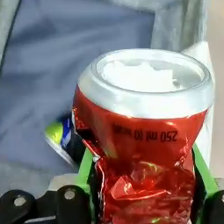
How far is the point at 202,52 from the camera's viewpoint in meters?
0.287

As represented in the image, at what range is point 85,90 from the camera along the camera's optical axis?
118mm

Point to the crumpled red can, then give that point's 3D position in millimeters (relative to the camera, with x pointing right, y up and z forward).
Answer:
(142, 148), at (11, -13, 116)

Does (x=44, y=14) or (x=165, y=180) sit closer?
(x=165, y=180)

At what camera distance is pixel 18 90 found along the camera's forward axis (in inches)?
13.52

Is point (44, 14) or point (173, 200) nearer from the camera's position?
point (173, 200)

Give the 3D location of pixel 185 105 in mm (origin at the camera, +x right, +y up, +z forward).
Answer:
(26, 2, 109)

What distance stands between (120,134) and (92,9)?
0.288m

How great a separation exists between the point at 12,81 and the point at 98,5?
137 mm

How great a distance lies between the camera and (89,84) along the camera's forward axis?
11.7 cm

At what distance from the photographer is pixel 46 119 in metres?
0.341

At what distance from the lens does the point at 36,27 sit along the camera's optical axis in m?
0.357

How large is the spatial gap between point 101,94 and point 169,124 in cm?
2.6

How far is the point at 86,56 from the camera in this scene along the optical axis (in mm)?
359

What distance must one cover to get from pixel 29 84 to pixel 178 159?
260 millimetres

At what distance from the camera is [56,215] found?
4.02 inches

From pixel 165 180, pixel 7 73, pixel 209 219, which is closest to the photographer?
pixel 209 219

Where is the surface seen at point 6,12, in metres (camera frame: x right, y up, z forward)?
(-0.121, 0.111, 0.338)

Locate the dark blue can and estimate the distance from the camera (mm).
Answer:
(65,139), 291 mm
